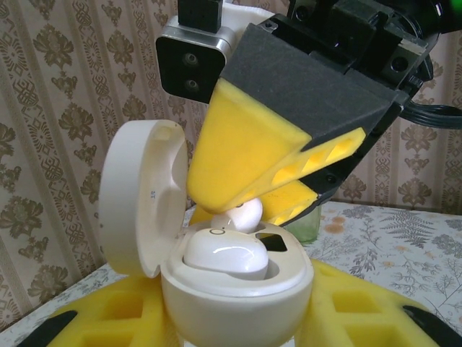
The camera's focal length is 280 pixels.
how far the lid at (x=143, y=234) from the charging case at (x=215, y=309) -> approx. 1.0 in
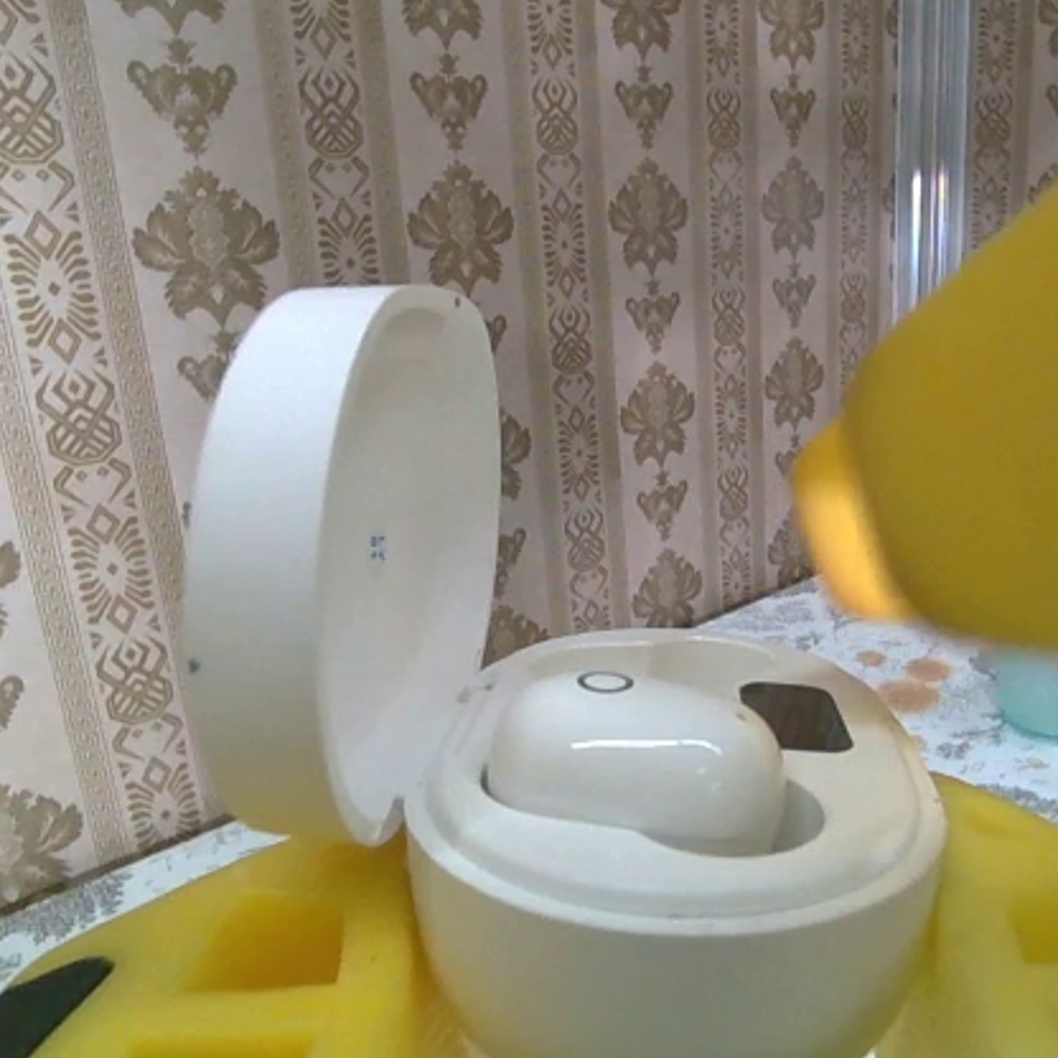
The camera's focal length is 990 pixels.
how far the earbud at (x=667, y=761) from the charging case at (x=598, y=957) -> approx. 0.5 in
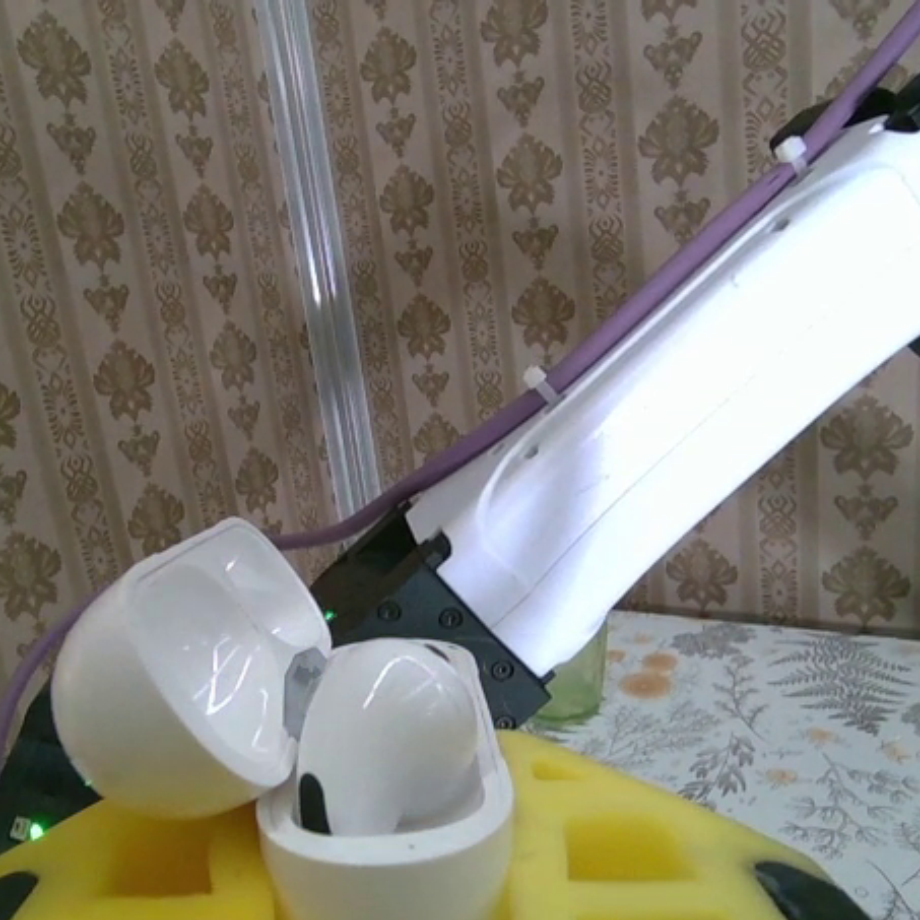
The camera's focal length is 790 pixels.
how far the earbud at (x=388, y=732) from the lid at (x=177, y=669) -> approx. 0.7 in
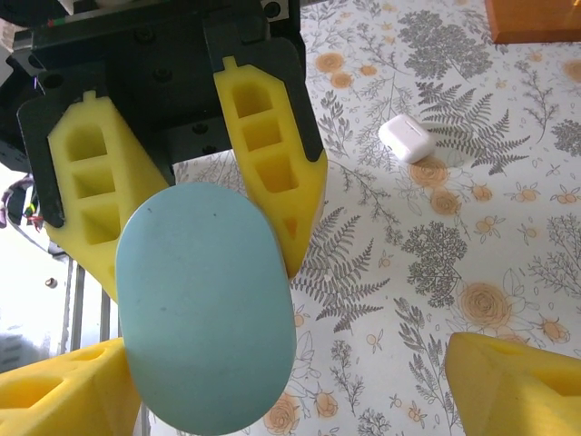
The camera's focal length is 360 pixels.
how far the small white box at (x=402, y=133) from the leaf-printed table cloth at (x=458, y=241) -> approx. 5.1 in
